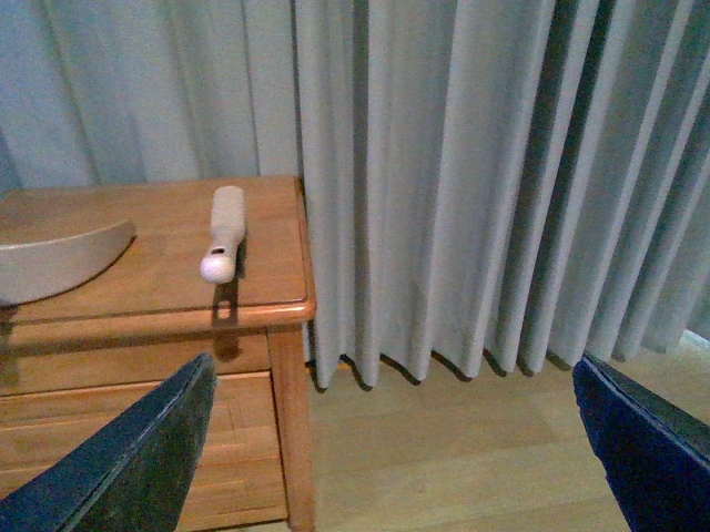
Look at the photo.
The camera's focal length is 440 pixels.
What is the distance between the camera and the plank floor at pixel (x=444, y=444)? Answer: Depth: 34.4 inches.
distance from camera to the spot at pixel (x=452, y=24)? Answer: I'd estimate 26.7 inches.
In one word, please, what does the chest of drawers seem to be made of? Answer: Wood
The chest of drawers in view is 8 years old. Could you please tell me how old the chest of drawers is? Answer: 8 years old
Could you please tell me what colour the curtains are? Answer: Light grey
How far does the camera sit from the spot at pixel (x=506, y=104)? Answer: Looks like 30.2 inches.
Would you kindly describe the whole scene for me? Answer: A brown chest of drawers stands on the left, with a pale, long-handled object and a pale, curved object on top. Long grey curtains hang behind it, down to a light brown floor. Two dark gripper fingers reach in from the lower corners.
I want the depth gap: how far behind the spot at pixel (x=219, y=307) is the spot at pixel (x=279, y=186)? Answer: The spot at pixel (x=279, y=186) is farther by 11.4 inches.
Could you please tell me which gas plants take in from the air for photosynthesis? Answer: Carbon dioxide
